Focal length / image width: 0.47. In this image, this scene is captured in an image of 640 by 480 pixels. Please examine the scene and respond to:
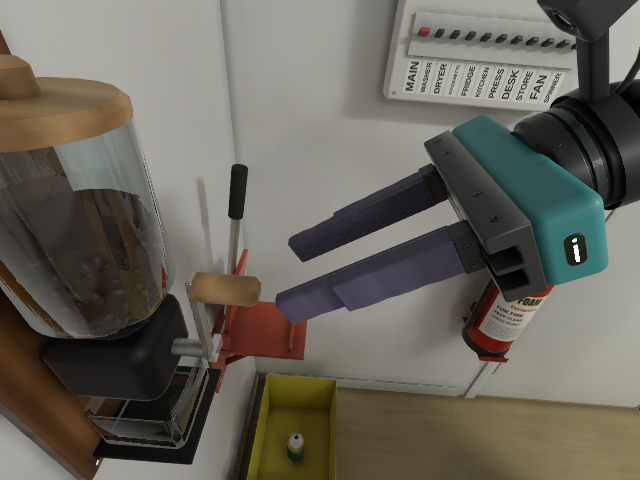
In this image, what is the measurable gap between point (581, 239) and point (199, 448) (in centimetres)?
88.2

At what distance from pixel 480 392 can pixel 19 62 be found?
181.6cm

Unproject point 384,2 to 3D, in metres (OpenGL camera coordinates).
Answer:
(0.130, 0.477, -0.628)

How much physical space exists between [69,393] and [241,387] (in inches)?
38.03

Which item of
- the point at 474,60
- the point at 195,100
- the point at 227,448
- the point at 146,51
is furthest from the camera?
the point at 227,448

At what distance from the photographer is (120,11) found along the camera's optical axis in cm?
34.9

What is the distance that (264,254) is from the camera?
3.404 ft

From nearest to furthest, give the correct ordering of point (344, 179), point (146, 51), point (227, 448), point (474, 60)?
point (146, 51), point (474, 60), point (344, 179), point (227, 448)

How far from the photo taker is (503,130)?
194 millimetres

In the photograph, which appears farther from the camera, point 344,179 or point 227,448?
point 227,448

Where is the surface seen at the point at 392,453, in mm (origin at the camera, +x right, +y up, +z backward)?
(298, -879, -1287)

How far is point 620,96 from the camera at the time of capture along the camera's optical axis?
0.508 ft

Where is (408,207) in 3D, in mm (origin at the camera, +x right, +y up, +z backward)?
(67, 25, -237)

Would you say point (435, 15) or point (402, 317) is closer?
point (435, 15)

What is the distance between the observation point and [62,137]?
0.487 feet

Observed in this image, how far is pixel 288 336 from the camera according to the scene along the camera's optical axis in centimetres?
76.5

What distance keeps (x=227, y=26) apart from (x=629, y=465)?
2149 mm

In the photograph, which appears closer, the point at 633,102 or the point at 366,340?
the point at 633,102

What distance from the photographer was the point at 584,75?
0.486 ft

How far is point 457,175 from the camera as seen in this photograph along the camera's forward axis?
186mm

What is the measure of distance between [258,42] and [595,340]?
156.6 centimetres

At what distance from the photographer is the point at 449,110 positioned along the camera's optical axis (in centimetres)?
74.4

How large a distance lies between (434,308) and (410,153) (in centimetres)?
61.9
